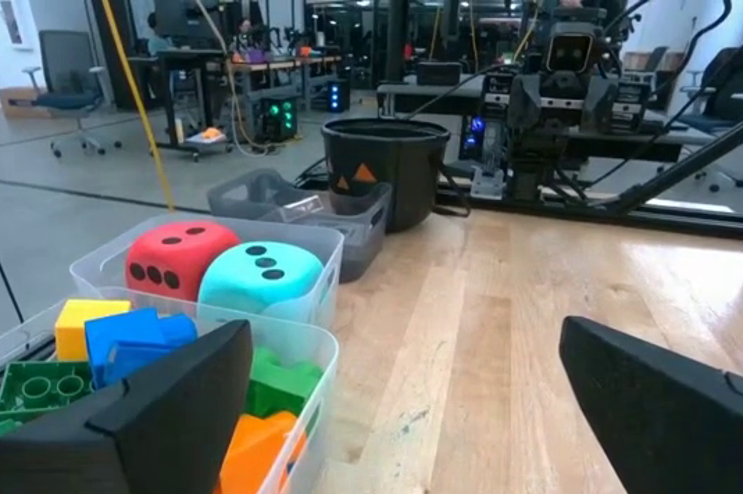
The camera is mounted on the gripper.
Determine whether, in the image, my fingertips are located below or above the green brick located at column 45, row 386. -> Above
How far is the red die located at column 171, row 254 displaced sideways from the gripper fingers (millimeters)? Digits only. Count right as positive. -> -167
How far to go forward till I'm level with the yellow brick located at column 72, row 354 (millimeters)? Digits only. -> 137
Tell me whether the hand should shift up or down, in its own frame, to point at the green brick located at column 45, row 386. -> down
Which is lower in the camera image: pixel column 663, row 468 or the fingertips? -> Pixel column 663, row 468
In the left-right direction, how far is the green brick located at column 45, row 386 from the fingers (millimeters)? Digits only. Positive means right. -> -188
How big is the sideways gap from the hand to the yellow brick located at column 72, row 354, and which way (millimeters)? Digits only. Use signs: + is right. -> -186
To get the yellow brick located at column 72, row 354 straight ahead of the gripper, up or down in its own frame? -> down
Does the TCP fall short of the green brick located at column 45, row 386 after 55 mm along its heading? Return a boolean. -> True
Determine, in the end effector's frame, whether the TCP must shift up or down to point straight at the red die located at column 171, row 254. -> down
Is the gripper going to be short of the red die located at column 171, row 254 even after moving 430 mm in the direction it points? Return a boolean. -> False
